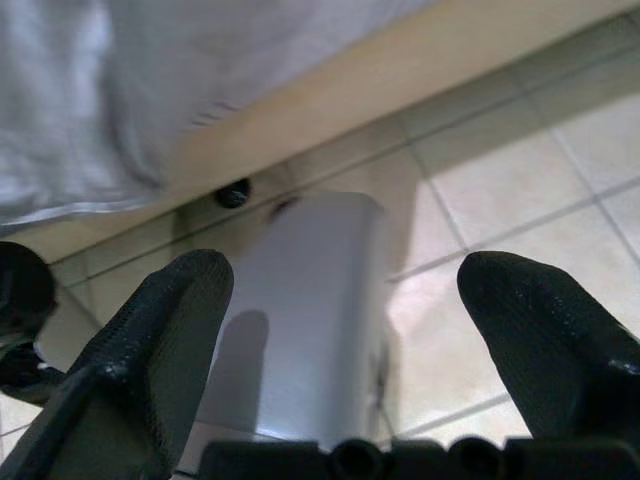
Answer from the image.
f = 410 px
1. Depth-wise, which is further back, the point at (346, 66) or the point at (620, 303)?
the point at (620, 303)
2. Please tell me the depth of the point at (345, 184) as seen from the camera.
647 mm
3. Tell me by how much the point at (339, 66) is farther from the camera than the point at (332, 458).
331 mm
